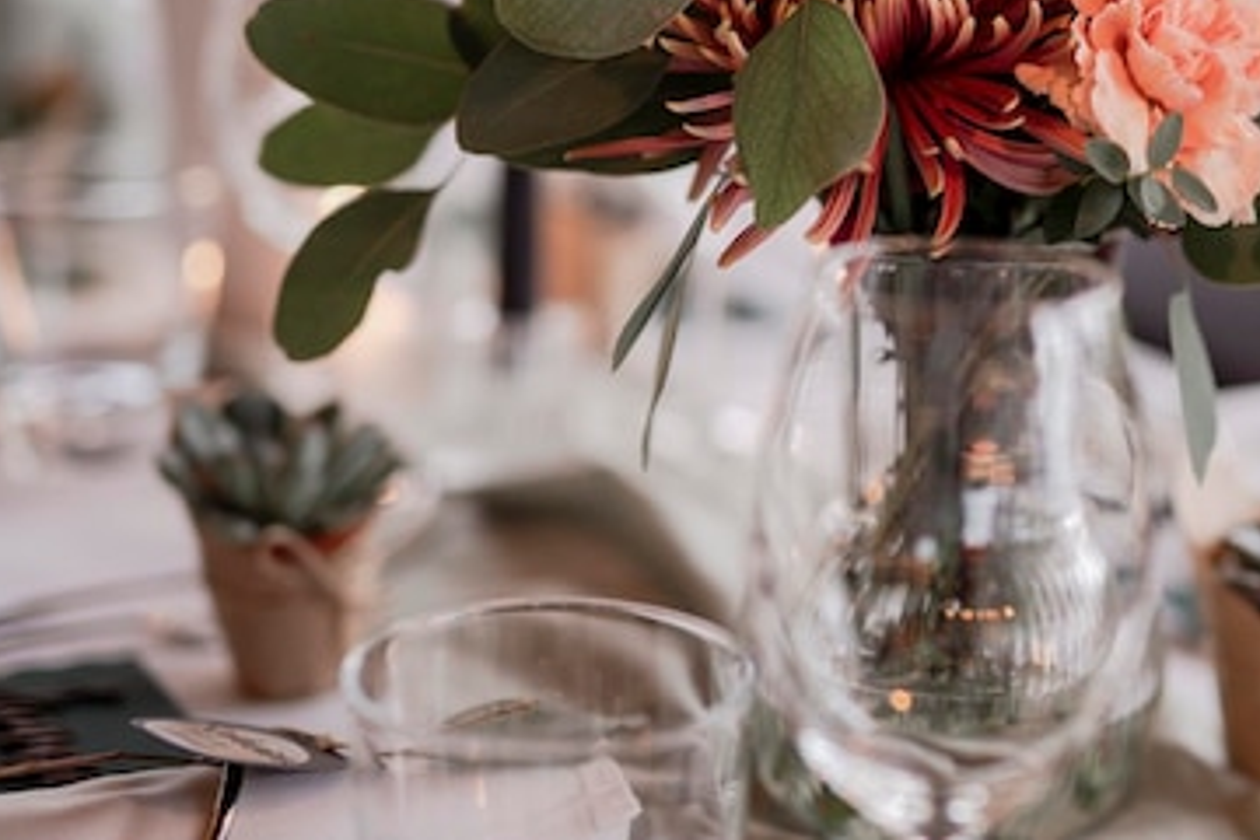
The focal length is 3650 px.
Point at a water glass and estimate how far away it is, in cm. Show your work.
Location: (82, 295)
Edge pixels: (64, 138), (96, 460)
Apparent size = √((96 - 64)² + (460 - 138)²) = 324 px
Actual size ≈ 10.6 cm
Distance from the camera = focal length × actual size / apparent size = 3650 × 10.6 / 324 = 119.4 cm
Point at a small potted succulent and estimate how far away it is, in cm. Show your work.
Location: (281, 530)
Edge pixels: (257, 390), (309, 694)
Apparent size = √((309 - 257)² + (694 - 390)²) = 308 px
Actual size ≈ 8.5 cm
Distance from the camera = focal length × actual size / apparent size = 3650 × 8.5 / 308 = 100.7 cm
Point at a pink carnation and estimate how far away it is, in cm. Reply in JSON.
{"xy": [1181, 54], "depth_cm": 83.7}
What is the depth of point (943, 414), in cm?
88.1
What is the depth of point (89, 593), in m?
1.047
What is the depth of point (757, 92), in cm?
83.4
